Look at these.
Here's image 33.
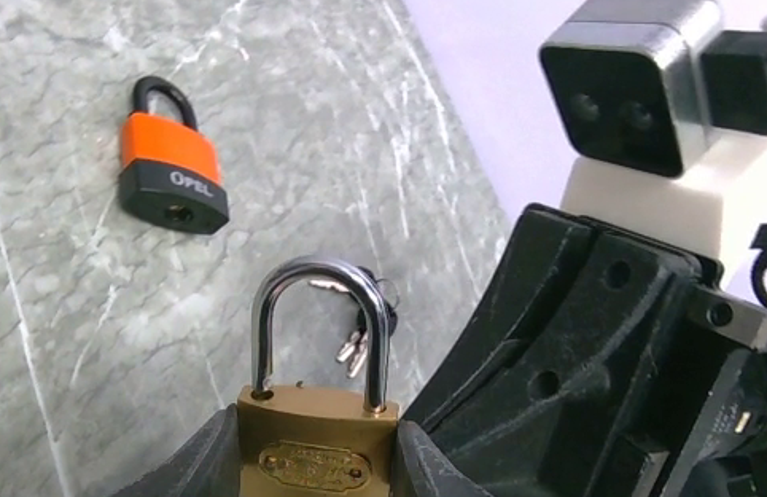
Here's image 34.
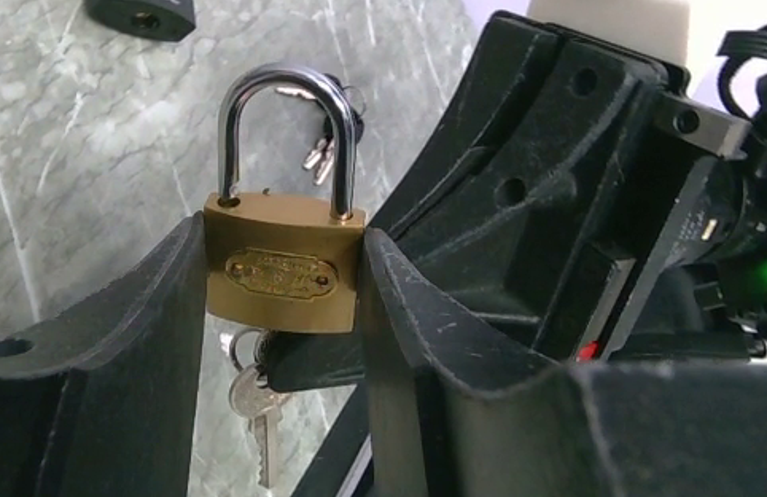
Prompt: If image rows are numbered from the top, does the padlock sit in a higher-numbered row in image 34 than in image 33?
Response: No.

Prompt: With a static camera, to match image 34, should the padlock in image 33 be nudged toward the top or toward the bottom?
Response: Toward the top.

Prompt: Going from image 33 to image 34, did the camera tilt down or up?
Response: Down.

